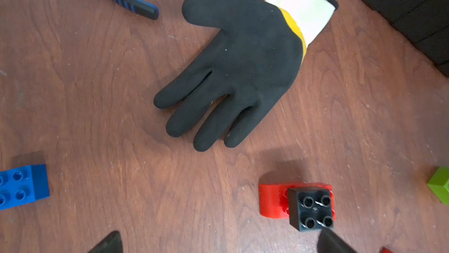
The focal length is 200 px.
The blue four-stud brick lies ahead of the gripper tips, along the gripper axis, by seven centimetres.
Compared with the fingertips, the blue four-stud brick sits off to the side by eighteen centimetres to the left.
